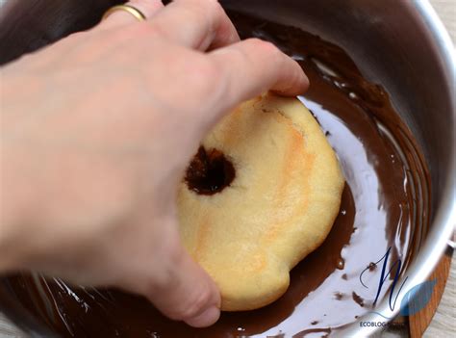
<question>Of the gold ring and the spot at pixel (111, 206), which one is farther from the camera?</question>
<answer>the gold ring</answer>
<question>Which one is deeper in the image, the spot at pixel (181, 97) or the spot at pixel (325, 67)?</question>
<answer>the spot at pixel (325, 67)</answer>
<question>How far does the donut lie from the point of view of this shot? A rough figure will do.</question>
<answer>roughly 361 mm</answer>
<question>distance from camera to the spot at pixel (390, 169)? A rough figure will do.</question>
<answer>roughly 393 mm</answer>
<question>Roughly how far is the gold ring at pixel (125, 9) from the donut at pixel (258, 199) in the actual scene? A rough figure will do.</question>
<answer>roughly 98 mm</answer>
